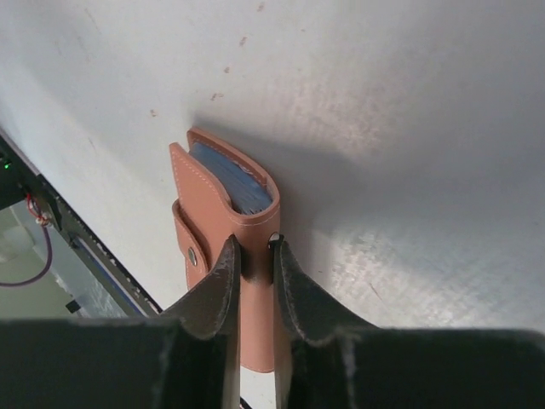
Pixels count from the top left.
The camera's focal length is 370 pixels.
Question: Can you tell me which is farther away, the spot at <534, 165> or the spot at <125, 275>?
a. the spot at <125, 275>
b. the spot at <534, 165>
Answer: a. the spot at <125, 275>

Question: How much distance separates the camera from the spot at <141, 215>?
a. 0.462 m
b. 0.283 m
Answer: b. 0.283 m

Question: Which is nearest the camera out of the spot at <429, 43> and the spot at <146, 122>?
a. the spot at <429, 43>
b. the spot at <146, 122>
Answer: a. the spot at <429, 43>

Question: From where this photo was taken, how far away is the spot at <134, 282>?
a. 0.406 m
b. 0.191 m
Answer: a. 0.406 m

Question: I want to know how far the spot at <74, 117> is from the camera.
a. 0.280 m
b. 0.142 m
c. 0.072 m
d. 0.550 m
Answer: a. 0.280 m

